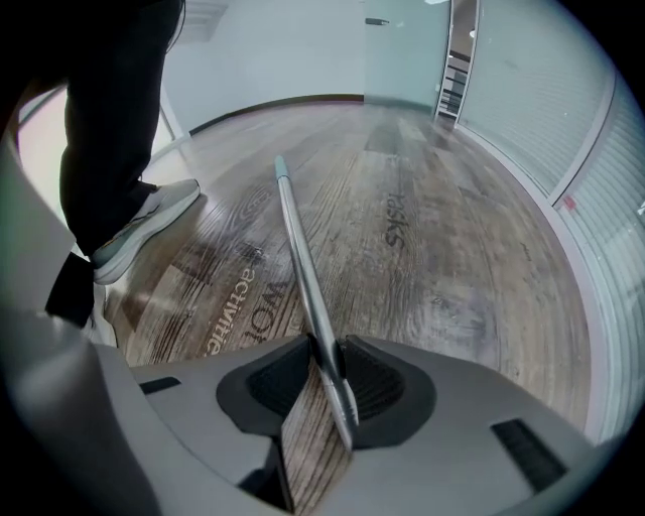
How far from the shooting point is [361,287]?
12.6cm

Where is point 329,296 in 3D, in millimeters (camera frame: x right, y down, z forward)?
(4, 32, 123)

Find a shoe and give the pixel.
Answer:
(141, 228)

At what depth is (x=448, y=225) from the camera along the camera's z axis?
0.160 meters

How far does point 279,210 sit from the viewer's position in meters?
0.188

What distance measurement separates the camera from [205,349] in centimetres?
10.0

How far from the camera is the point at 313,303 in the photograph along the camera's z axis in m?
0.118

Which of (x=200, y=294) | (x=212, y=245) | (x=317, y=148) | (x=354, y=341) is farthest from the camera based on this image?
(x=317, y=148)

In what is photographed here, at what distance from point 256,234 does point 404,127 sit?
0.715 metres

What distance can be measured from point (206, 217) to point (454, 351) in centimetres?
33.8

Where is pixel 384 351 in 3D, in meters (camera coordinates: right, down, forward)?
(0.033, 0.051, 0.073)

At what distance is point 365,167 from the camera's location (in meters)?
0.242

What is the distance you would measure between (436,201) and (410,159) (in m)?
0.151

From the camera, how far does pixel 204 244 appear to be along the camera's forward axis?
0.546 feet

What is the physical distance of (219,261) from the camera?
0.490ft

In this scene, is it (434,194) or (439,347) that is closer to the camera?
(439,347)

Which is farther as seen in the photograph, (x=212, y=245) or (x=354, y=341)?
(x=212, y=245)

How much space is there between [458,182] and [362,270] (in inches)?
11.22
